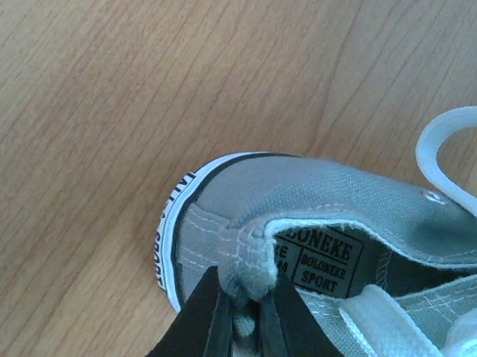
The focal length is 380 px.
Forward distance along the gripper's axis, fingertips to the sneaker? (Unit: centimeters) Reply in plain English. Looks like 1.4 centimeters.
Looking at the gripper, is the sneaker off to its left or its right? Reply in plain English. Right, I think.
